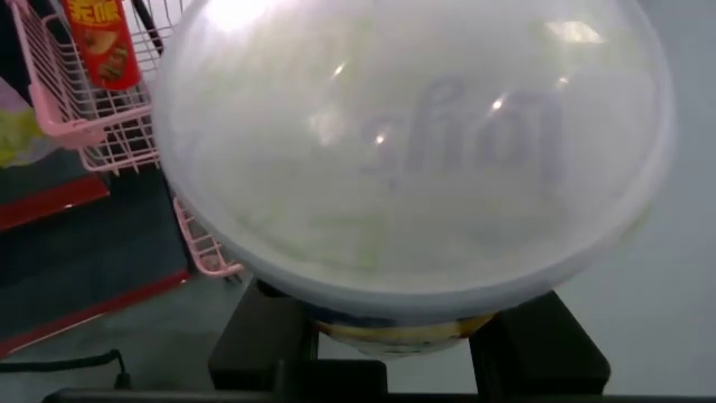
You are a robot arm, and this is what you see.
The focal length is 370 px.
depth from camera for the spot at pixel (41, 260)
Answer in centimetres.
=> Around 91.7 cm
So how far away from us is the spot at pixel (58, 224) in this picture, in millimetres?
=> Around 957 mm
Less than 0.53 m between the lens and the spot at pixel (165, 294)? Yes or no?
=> No
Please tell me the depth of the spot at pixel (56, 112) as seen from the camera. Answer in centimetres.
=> Around 41.4 cm
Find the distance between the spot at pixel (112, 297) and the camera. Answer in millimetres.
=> Around 907 mm
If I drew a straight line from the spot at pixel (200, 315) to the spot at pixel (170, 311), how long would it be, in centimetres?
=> Around 8.0 cm
